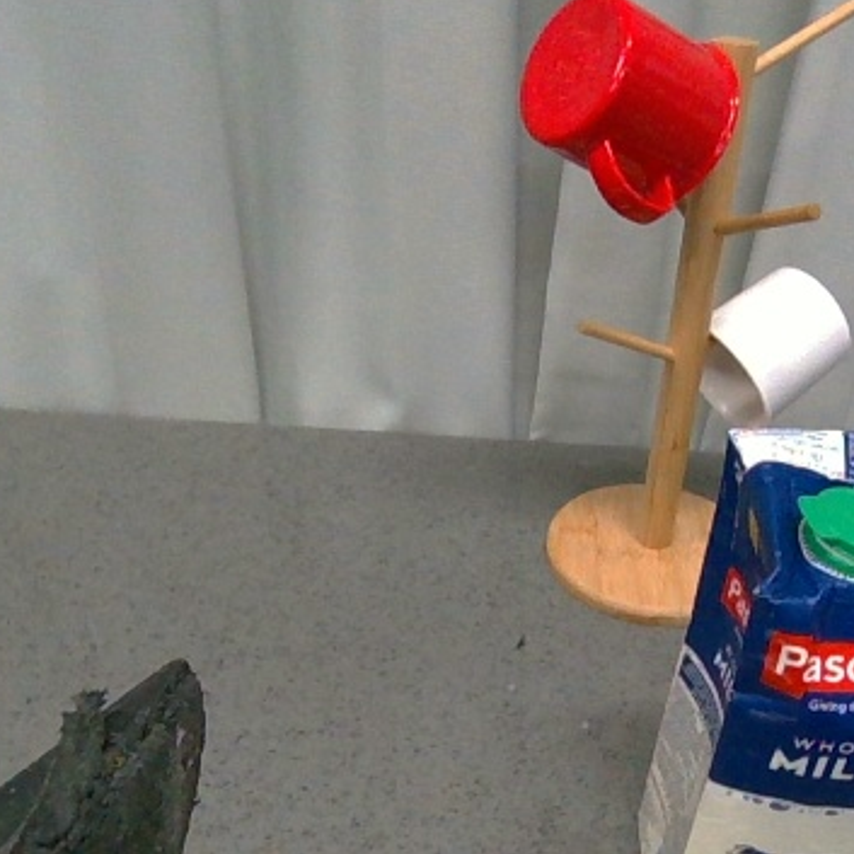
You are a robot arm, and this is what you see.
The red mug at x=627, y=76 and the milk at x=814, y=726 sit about 26 centimeters from each other.
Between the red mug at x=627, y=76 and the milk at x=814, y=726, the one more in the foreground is the milk.
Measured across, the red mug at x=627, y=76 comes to 9 centimeters.
